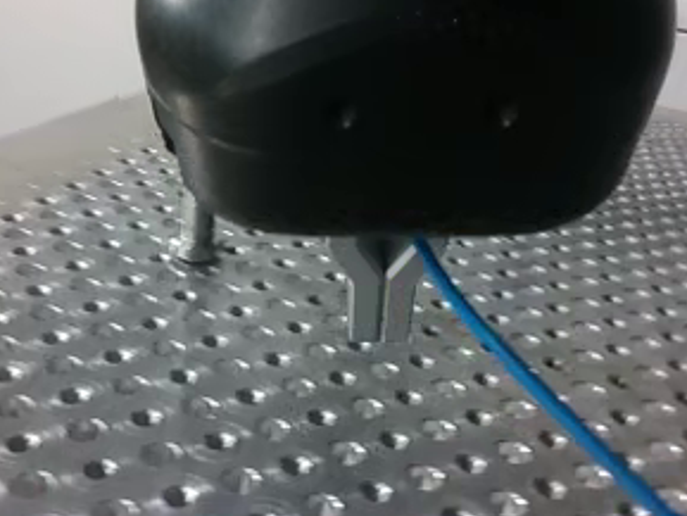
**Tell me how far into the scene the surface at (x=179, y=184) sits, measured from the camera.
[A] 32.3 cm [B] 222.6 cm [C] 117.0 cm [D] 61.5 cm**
A

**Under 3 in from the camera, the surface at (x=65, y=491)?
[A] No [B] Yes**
A

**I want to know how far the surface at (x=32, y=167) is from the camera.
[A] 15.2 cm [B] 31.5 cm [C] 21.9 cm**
B

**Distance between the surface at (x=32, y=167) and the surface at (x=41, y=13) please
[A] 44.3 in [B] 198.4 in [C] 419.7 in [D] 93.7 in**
A

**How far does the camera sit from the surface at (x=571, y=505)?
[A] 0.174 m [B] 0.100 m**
A

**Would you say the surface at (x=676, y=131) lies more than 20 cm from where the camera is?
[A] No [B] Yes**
B

